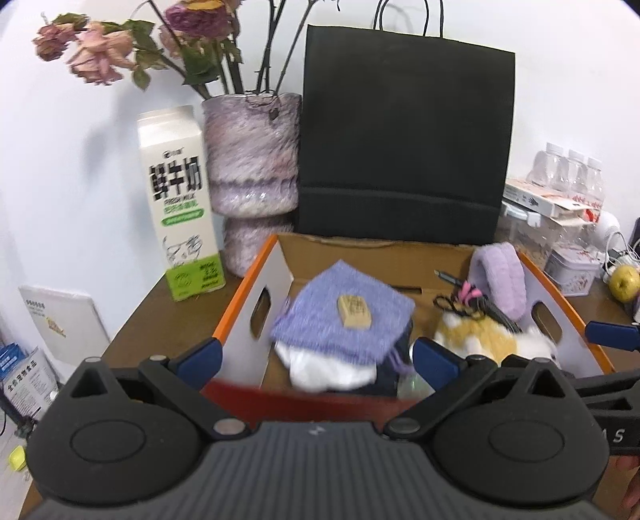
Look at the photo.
- The point at (391, 125) — depth?
- Its depth is about 29.9 cm.
- Are the camera and the point at (395, 212) separated by more than 50 cm? Reply YES or NO.
- NO
- The point at (399, 149) is how far from the camera?
- It's about 31.0 cm away.
- Along the viewing direction, how far away is the point at (195, 191)?
- The point at (195, 191) sits about 30.8 cm away.
- What's the depth to the point at (393, 141)?
- 30.7 cm from the camera.
- How far is the point at (423, 317) from where the picture was taken?
- It's 32.9 cm away.
- The point at (347, 40): more than 40 cm from the lens or not? Reply YES or NO.
- NO
